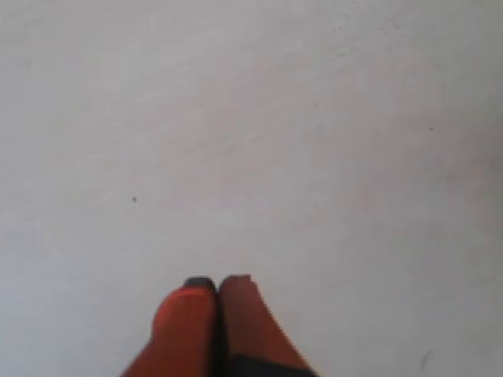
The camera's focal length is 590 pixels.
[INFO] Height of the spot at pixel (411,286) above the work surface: 0.0 inches.
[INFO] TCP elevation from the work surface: 4.9 inches.
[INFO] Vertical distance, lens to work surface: 9.7 inches.
